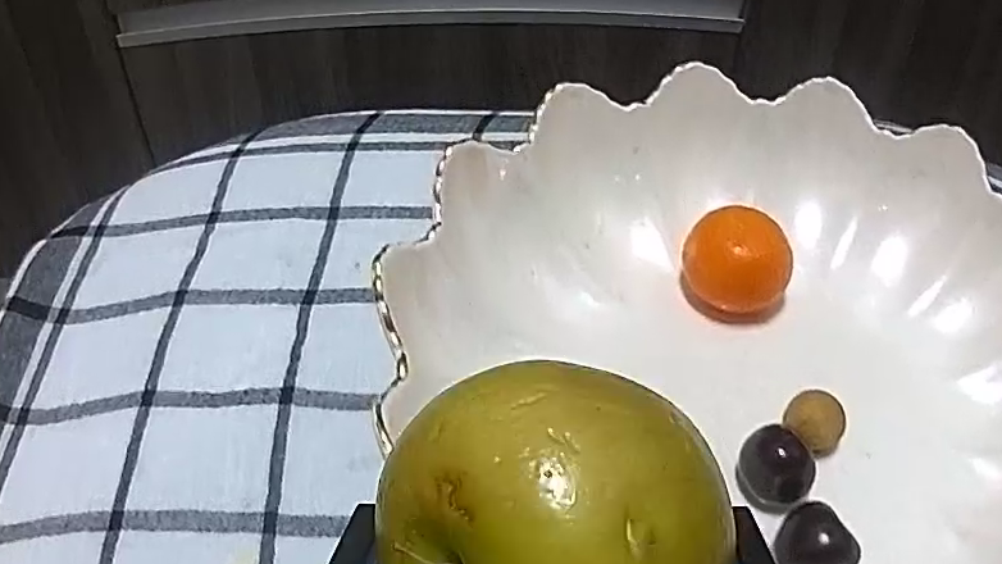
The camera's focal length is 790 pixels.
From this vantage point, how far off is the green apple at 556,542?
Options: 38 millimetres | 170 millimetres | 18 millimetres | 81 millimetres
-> 81 millimetres
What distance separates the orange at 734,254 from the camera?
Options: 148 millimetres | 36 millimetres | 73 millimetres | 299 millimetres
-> 299 millimetres
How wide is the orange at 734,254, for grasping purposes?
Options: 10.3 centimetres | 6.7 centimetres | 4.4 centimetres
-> 4.4 centimetres
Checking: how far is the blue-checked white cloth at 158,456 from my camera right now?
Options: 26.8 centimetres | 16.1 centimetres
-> 26.8 centimetres
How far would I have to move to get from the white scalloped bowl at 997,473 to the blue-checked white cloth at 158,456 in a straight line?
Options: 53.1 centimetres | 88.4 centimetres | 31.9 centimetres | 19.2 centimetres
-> 31.9 centimetres
